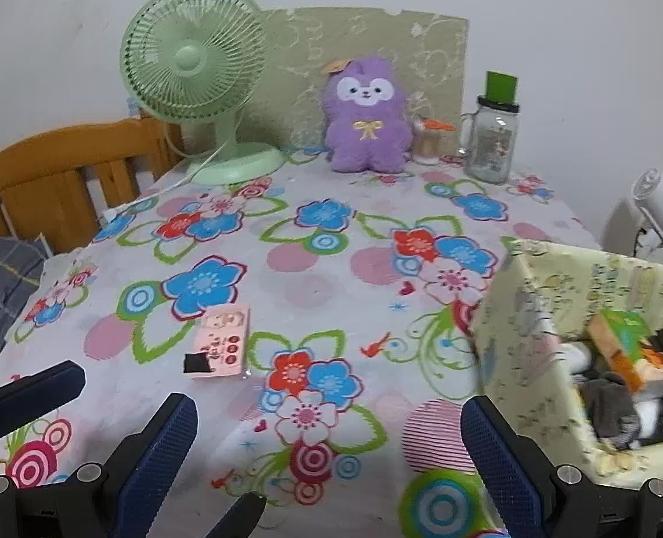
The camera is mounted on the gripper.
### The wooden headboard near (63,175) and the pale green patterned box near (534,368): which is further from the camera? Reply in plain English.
the wooden headboard

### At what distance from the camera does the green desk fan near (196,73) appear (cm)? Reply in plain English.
Its depth is about 40.1 centimetres.

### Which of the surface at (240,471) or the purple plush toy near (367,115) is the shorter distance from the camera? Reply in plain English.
That's the surface at (240,471).

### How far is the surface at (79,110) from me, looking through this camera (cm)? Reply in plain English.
That's 62.6 centimetres.

